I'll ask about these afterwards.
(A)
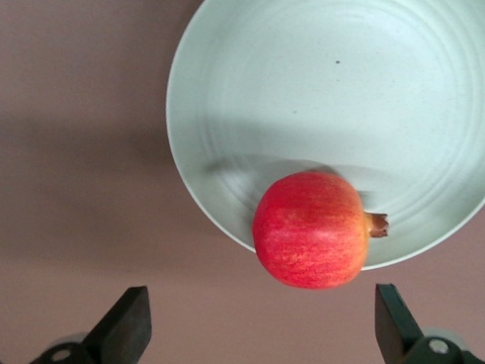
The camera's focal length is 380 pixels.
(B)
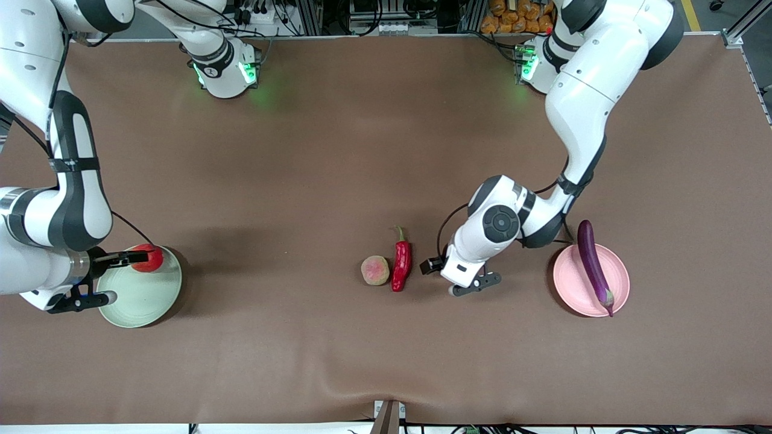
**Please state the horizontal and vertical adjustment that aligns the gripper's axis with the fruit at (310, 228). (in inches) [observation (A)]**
right: 1.0 / up: 0.3

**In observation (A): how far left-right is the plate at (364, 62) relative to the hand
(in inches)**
right: 2.4

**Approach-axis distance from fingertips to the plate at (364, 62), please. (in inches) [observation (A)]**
3.6

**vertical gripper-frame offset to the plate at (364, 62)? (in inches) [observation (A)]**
up: 4.2

